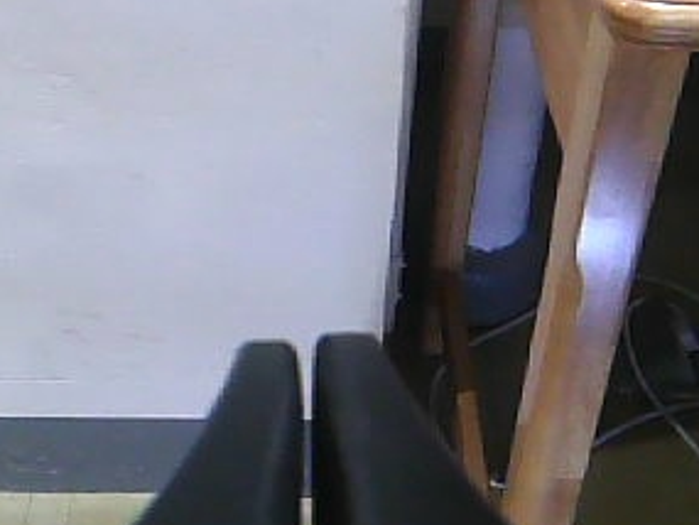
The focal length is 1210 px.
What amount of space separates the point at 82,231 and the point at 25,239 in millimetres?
48

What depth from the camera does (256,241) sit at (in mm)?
1020

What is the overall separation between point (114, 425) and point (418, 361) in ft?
1.201

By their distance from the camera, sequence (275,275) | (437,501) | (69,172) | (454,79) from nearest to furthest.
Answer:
(437,501) → (69,172) → (275,275) → (454,79)

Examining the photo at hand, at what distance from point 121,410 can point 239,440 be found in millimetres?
1092

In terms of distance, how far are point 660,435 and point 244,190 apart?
24.00 inches

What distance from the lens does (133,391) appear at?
114.3cm

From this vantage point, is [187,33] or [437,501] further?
[187,33]

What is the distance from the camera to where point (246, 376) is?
0.106 meters

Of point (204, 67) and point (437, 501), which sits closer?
point (437, 501)

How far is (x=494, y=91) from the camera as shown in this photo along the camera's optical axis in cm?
127.0

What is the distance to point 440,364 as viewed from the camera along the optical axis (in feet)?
4.544

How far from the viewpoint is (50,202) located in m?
0.981

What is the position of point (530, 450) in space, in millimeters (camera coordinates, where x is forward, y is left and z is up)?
(790, -113, -116)

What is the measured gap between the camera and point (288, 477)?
90mm

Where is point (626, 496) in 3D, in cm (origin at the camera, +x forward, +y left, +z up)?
(129.6, -28.1, -23.6)

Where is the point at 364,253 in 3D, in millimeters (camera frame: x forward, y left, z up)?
(1032, -12, 7)

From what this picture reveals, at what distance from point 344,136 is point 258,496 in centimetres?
86.9

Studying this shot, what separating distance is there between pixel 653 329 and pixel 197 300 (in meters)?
0.621

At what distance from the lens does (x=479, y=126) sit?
3.972ft

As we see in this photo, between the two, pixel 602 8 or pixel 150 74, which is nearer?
pixel 602 8

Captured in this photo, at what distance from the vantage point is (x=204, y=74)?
0.903m

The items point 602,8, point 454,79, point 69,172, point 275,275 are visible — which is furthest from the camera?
point 454,79
